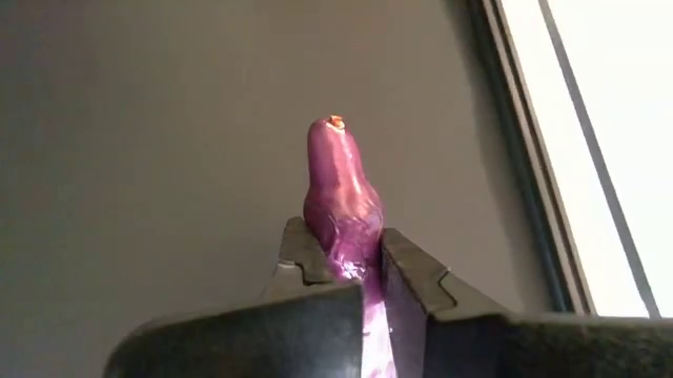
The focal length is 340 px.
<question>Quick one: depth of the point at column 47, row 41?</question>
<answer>From the look of it, the point at column 47, row 41 is 21.5 cm from the camera.</answer>
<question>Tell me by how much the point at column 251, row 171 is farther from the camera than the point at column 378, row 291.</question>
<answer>The extra depth of the point at column 251, row 171 over the point at column 378, row 291 is 13.1 cm.</answer>
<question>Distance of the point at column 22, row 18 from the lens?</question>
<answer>The z-distance from the camera to the point at column 22, row 18 is 21.4 cm.</answer>
